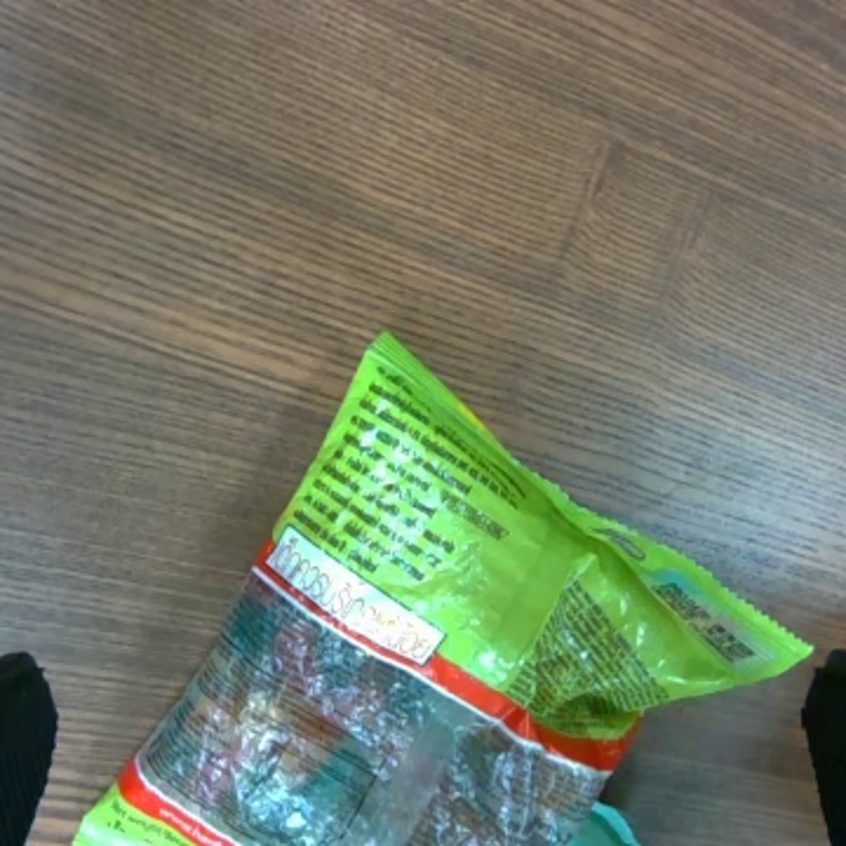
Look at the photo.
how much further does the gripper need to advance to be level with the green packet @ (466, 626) 7.8cm
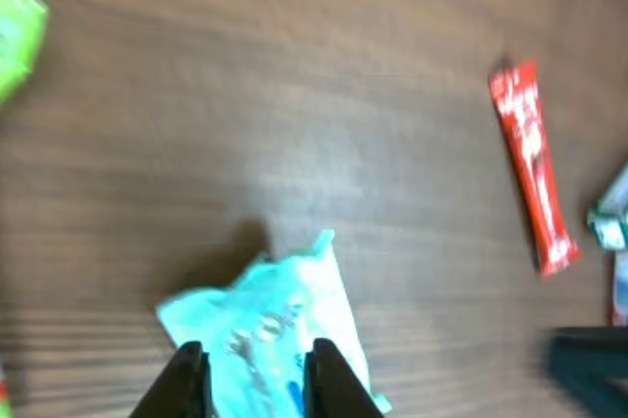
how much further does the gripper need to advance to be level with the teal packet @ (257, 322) 11.7cm
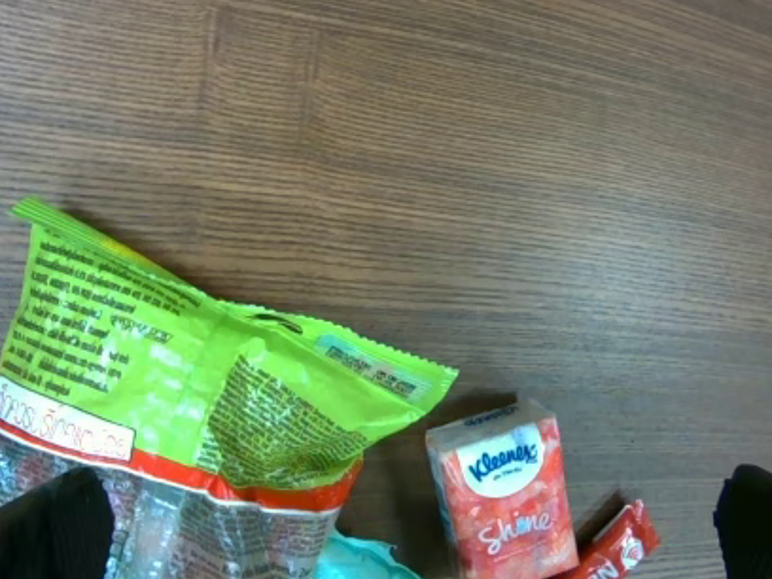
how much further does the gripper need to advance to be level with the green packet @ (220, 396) 8.0cm
